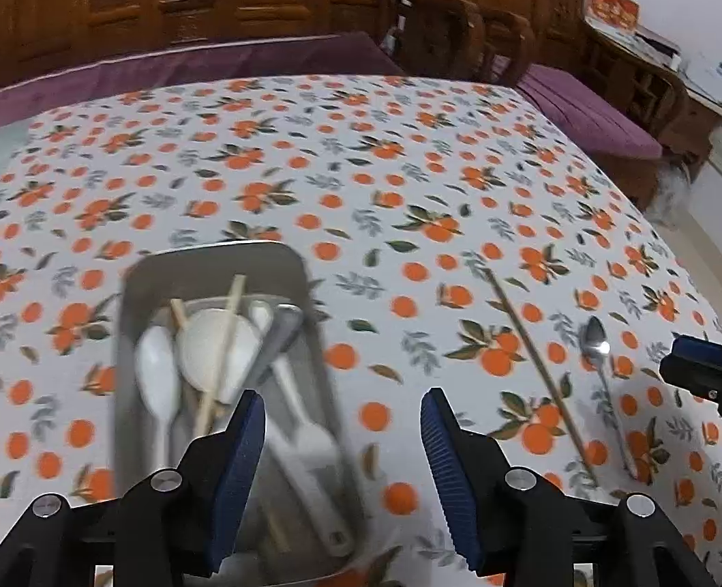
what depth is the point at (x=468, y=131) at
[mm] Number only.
545
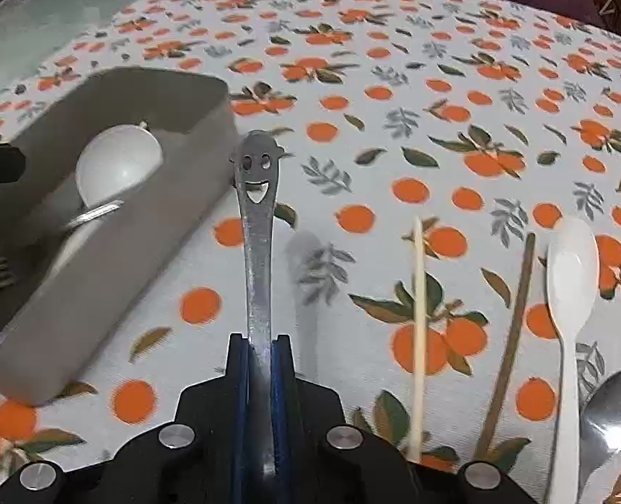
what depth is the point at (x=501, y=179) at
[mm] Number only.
261
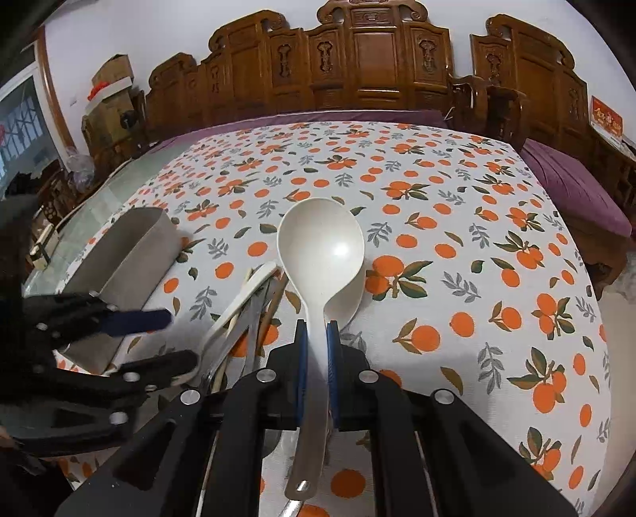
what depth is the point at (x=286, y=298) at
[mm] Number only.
202
